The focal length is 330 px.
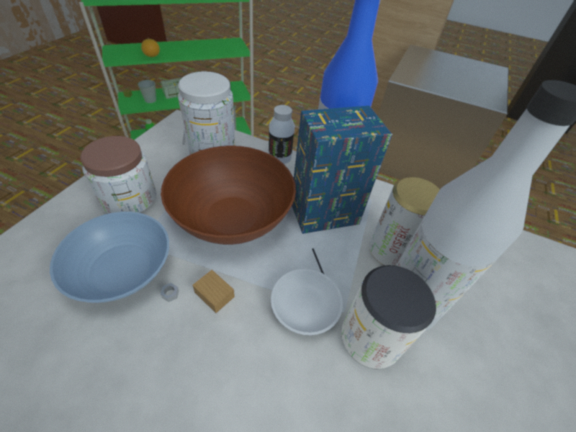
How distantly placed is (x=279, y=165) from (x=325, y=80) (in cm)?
14.0

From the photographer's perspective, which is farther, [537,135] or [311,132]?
[311,132]

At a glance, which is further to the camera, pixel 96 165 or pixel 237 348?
pixel 96 165

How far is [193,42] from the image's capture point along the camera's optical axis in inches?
69.08

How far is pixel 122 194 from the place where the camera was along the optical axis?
1.539 feet

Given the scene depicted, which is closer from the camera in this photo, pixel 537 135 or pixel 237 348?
pixel 537 135

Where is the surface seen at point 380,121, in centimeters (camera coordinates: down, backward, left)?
(-12.0, -41.9, -11.7)

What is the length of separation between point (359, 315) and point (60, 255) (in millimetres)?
369

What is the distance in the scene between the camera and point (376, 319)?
310 millimetres

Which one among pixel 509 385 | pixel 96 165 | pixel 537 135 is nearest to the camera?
pixel 537 135

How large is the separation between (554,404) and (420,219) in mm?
252

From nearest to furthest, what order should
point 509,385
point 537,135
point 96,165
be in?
point 537,135 < point 509,385 < point 96,165

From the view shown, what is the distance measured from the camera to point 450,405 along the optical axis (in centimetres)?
36.3

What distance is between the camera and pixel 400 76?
161.8cm

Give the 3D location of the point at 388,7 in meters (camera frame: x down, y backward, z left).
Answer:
(-1.181, -1.877, -0.569)

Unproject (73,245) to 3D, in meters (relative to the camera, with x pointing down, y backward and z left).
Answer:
(0.038, -0.431, 0.280)

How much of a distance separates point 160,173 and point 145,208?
9.1 cm

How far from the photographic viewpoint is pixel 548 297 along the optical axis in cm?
46.5

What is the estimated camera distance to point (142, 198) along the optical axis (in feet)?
1.626

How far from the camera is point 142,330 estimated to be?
0.393m

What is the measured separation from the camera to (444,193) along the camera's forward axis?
303 millimetres

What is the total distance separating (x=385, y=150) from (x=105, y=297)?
0.390m

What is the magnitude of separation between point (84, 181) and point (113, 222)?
145 mm
